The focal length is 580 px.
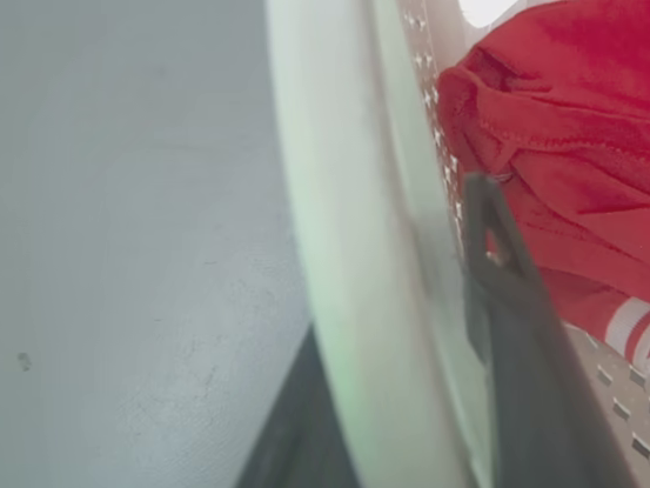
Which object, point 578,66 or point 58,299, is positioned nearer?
point 578,66

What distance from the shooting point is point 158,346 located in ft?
1.525

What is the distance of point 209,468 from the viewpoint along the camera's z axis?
466 millimetres

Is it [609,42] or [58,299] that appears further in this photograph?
[58,299]

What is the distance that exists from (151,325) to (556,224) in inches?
13.21

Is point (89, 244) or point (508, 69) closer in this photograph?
point (508, 69)

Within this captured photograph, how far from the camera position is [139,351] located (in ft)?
1.532

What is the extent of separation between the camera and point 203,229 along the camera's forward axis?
448 millimetres

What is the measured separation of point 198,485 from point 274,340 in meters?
0.116

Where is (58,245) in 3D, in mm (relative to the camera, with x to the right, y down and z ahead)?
(-190, -2, 472)

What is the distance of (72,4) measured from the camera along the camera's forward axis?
44.1 cm

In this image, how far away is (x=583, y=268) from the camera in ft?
0.688

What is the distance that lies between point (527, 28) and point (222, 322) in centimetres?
32.6

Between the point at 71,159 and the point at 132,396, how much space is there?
17.8 centimetres

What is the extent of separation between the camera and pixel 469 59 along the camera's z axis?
0.213 metres

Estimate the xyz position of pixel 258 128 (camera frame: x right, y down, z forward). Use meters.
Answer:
(-0.047, -0.083, 0.426)

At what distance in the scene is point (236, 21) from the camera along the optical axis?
41.8 cm

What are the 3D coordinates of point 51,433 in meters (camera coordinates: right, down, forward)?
(-0.192, 0.133, 0.483)

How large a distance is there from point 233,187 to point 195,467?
0.203 m

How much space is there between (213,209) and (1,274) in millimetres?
165

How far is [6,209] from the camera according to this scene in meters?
0.477
